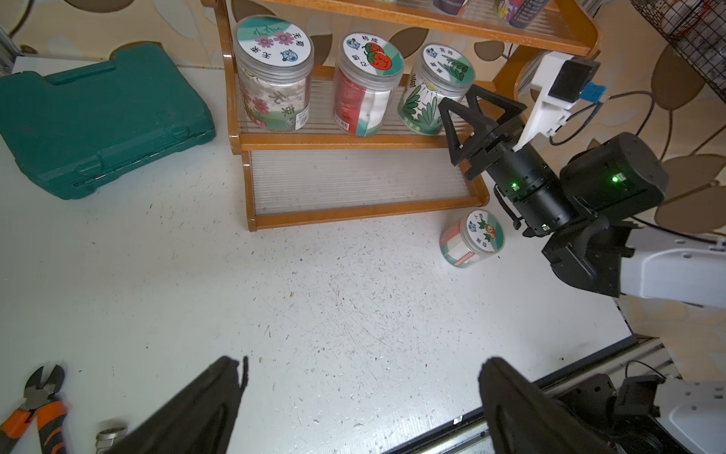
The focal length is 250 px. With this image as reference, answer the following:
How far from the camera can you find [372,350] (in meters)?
0.405

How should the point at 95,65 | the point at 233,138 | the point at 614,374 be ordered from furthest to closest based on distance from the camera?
the point at 614,374
the point at 95,65
the point at 233,138

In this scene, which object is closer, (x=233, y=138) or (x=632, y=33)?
(x=233, y=138)

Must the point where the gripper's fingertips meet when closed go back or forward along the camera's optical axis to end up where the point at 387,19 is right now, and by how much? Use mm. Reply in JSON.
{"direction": "forward", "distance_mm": 162}

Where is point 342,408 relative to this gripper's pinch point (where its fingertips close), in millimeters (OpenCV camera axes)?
(-28, 195, 269)

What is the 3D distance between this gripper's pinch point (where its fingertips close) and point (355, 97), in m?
0.297

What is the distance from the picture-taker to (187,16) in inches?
18.63

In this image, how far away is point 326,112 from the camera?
361 mm

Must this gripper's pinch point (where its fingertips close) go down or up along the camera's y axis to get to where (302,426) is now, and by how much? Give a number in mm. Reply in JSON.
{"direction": "down", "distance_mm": 204}

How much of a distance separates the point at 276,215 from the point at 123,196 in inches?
9.12

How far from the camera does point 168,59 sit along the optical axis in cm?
45.3

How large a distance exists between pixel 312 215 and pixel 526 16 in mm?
396

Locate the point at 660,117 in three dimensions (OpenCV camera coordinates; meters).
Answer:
(0.645, -0.221, 0.546)

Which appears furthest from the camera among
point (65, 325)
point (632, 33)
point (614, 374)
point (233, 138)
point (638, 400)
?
point (632, 33)

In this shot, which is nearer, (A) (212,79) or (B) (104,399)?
(B) (104,399)

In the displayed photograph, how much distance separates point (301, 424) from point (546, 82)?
48.8cm

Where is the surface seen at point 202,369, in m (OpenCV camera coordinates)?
(-0.215, 0.179, 0.339)

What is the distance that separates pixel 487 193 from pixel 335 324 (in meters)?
0.405

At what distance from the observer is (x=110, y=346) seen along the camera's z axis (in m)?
0.323

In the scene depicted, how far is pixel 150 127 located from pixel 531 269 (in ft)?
2.477

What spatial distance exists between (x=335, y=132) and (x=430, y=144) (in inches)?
5.82

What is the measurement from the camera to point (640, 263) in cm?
24.8

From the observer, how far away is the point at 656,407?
0.338 metres

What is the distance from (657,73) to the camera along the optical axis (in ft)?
1.788

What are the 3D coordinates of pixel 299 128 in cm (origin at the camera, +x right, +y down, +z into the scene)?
(-8.4, -12.4, 33.9)

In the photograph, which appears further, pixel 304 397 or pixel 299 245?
pixel 299 245

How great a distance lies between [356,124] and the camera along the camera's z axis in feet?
1.130
